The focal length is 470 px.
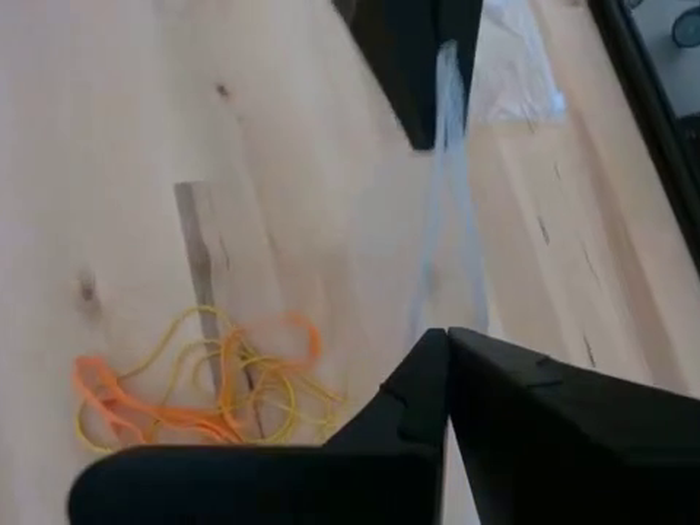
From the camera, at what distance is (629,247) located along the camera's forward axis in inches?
13.14

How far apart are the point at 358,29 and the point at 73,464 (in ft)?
0.771

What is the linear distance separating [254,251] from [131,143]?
0.303 ft

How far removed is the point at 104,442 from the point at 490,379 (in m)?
0.230

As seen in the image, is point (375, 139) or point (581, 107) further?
point (581, 107)

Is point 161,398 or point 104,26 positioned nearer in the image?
point 161,398

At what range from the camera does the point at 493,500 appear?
0.238 ft

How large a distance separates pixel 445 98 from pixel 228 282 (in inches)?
7.87

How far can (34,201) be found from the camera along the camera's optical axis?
0.865 ft

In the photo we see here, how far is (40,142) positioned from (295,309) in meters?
0.164

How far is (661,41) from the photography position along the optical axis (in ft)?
4.789

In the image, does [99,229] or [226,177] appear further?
[226,177]

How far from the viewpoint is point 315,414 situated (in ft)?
0.854

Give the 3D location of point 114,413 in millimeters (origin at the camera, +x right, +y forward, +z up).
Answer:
(-115, 243, -74)

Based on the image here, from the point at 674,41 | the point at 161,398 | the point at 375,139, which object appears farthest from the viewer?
the point at 674,41

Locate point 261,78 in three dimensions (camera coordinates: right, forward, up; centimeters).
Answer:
(-5.6, 31.0, 11.8)

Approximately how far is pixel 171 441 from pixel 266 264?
10.3 cm

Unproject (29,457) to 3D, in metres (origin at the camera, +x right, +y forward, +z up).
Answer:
(-0.147, 0.232, -0.090)

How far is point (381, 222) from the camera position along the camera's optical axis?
0.980ft

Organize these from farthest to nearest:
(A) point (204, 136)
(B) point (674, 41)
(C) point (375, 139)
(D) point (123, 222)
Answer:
(B) point (674, 41) → (C) point (375, 139) → (A) point (204, 136) → (D) point (123, 222)

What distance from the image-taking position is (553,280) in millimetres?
313

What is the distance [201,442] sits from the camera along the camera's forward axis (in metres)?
0.246

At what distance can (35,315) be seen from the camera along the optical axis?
0.817ft
